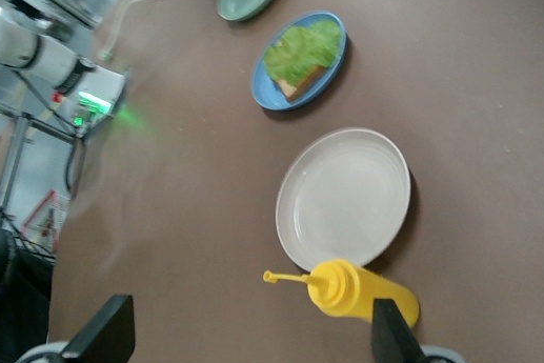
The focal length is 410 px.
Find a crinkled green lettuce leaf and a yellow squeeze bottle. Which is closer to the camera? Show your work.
Crinkled green lettuce leaf: at (303, 48), depth ≈ 67.5 cm
Yellow squeeze bottle: at (342, 288), depth ≈ 32.3 cm
Depths: 32.3 < 67.5
Answer: yellow squeeze bottle
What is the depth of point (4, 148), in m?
1.954
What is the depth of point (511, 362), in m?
0.355
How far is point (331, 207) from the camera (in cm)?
54.2
